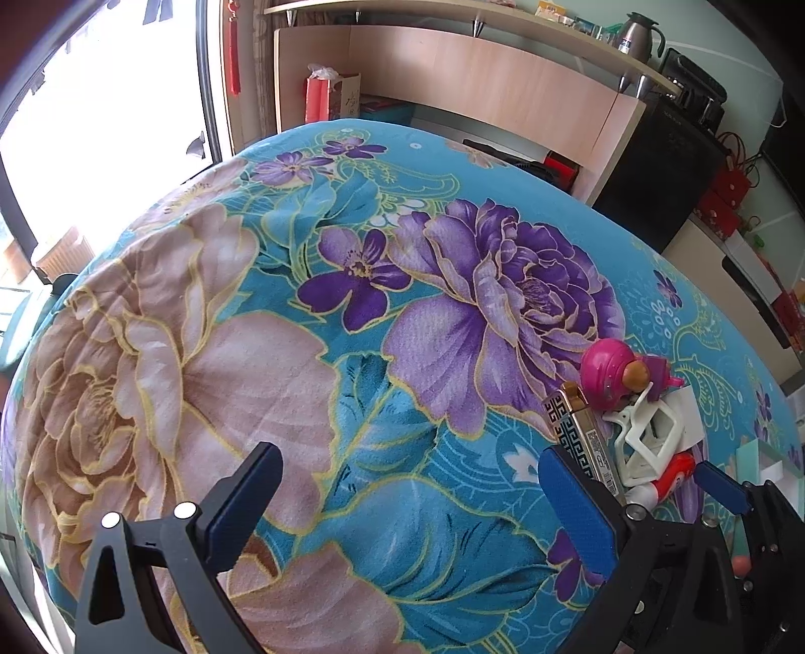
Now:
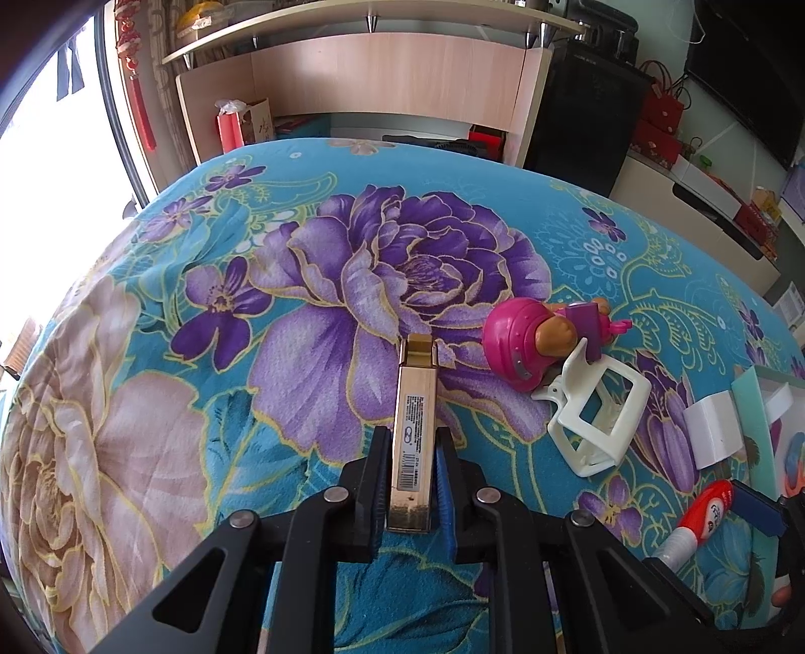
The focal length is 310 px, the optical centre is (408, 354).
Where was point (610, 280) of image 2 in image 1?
[665, 339]
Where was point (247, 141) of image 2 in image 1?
[332, 111]
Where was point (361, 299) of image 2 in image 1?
[490, 303]
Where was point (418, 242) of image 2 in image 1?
[532, 266]
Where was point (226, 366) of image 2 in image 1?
[357, 329]
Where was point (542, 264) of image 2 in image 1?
[620, 312]
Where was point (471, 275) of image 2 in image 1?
[570, 307]
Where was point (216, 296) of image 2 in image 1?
[354, 260]
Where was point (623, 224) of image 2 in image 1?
[681, 292]
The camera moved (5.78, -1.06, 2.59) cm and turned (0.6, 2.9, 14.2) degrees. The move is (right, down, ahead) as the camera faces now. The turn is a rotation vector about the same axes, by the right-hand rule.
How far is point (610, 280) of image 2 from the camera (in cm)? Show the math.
Same point in image 1: (665, 339)
Lens distortion: too large to triangulate
Depth by eye ≈ 18.9 cm
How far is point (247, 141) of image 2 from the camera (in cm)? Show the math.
Same point in image 1: (332, 111)
Lens distortion: too large to triangulate
Depth by eye ≈ 85.8 cm
